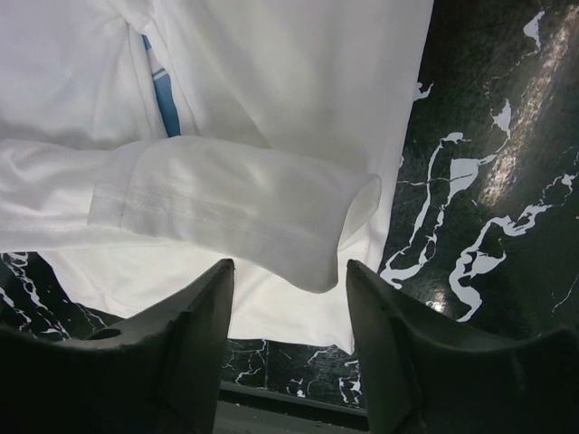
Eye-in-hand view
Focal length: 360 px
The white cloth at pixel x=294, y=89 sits 7.3 centimetres from the gripper's fingertips.
